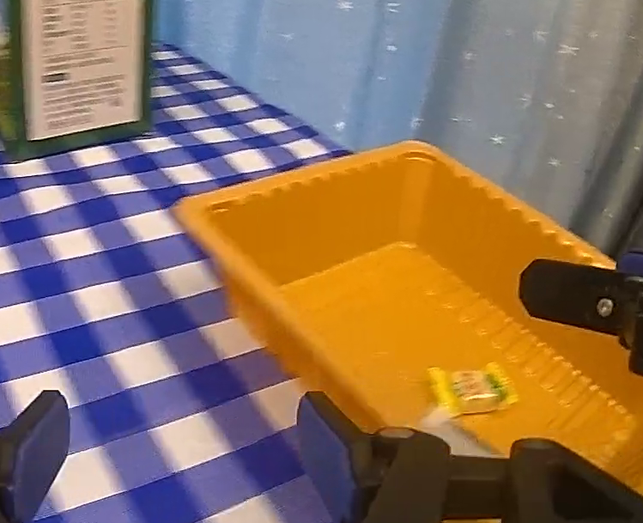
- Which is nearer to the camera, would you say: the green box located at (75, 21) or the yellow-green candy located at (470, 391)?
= yellow-green candy
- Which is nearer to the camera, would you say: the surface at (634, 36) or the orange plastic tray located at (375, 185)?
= orange plastic tray located at (375, 185)
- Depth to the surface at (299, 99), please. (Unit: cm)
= 93.7
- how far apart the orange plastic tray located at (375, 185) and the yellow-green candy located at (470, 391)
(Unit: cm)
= 15.5
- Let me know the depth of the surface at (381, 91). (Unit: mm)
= 1010
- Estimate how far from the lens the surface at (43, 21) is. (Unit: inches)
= 15.8
